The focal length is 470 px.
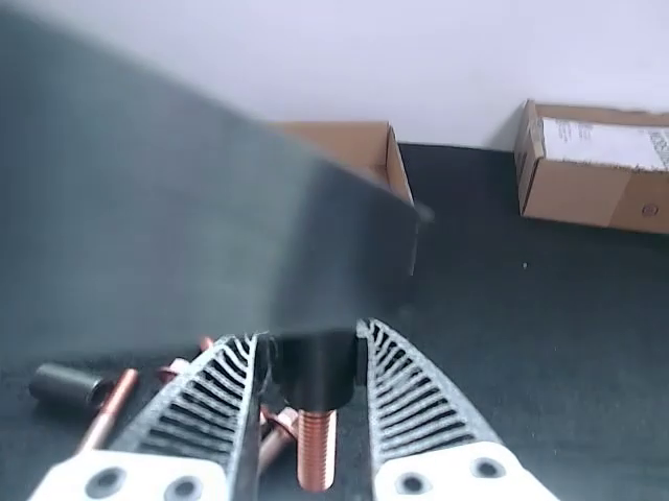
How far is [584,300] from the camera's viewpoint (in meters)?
0.297

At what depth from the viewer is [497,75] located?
42.1cm

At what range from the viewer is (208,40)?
17.97 inches

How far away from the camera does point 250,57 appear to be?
45.9 centimetres

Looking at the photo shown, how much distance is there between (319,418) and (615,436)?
17.4cm

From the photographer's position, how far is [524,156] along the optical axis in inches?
15.31

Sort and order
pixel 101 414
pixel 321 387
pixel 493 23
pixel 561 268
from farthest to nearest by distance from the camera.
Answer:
1. pixel 493 23
2. pixel 561 268
3. pixel 101 414
4. pixel 321 387

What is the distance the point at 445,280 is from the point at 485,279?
0.086ft

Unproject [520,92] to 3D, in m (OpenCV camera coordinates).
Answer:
(0.169, -0.136, 0.426)

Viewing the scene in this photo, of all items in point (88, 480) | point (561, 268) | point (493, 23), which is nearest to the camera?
point (88, 480)

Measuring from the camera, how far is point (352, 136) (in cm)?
40.2

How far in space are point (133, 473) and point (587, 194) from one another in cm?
34.9

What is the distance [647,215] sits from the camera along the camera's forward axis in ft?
1.110

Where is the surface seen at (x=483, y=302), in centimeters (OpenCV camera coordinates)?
(9.6, 3.6, 29.9)

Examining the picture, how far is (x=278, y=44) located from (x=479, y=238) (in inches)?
10.22

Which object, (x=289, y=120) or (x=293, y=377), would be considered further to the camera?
(x=289, y=120)

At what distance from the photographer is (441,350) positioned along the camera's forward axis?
0.270m

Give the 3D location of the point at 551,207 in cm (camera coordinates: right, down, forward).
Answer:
(16.4, -2.8, 35.4)

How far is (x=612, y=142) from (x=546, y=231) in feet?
0.353

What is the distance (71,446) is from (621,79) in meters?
0.473

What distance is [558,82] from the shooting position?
0.414 metres

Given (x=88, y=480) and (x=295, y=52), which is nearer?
(x=88, y=480)

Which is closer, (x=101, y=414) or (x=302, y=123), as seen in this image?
(x=101, y=414)
